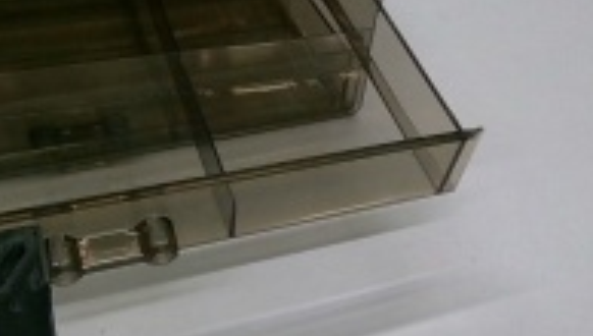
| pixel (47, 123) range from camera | 235 millimeters |
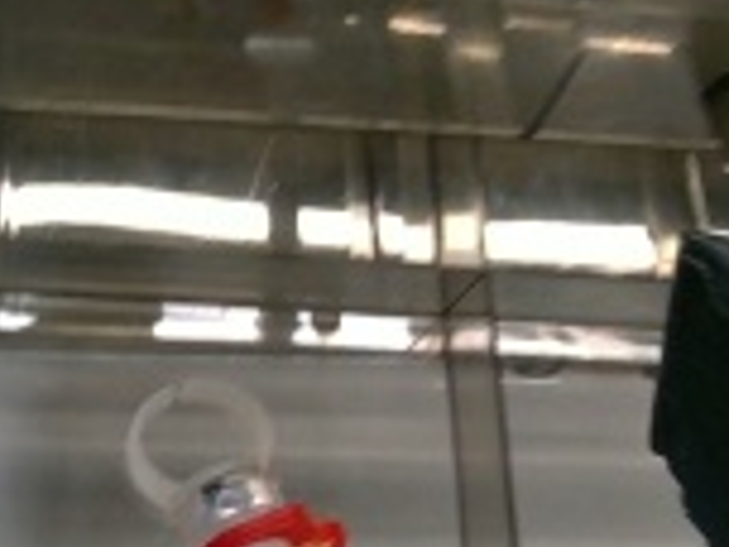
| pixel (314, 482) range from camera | 188 millimeters |
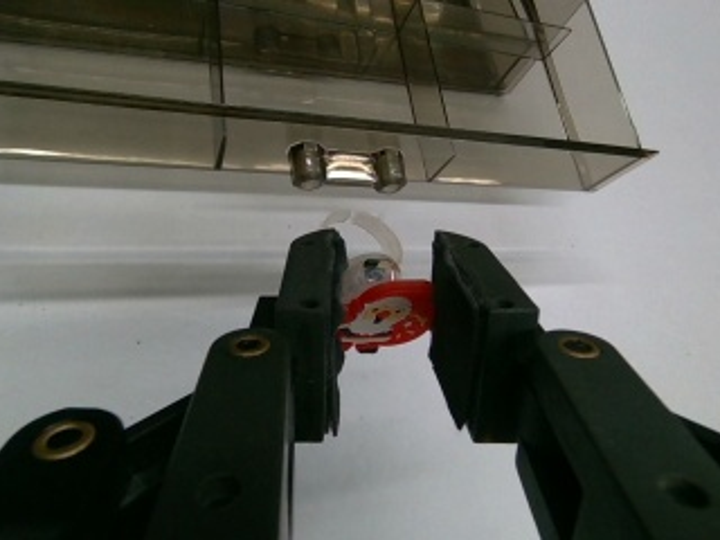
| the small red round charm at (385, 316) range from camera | 97 millimeters |
